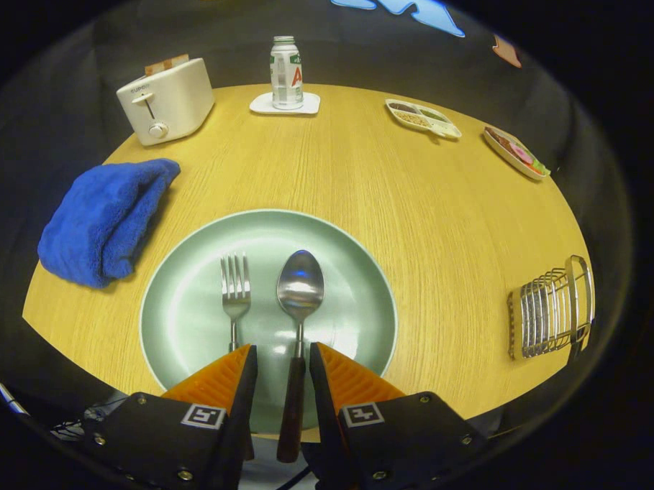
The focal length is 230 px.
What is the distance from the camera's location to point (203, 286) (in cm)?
17.6

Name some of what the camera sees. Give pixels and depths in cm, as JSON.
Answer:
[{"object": "plate", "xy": [352, 275], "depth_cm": 19.8}]

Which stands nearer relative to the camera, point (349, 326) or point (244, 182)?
point (349, 326)

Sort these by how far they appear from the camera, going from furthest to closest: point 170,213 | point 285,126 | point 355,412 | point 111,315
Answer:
point 285,126 → point 170,213 → point 111,315 → point 355,412

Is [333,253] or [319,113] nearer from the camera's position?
[333,253]

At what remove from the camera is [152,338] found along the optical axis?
0.420 feet

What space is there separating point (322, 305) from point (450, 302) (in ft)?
0.428

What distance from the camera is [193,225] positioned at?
0.215 metres

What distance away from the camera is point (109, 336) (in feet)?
0.432

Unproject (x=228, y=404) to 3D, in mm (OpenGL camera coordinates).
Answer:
(-38, -79, -69)

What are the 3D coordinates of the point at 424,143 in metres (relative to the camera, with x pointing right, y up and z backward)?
(0.194, 0.217, -0.370)

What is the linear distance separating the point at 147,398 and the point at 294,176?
0.918ft

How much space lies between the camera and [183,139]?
0.297 meters

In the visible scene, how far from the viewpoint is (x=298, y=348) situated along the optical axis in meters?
0.155

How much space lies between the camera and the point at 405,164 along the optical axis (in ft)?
1.044

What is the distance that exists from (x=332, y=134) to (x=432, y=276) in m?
0.283

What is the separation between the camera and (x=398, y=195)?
277mm

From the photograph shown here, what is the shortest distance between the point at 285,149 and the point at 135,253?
250 millimetres
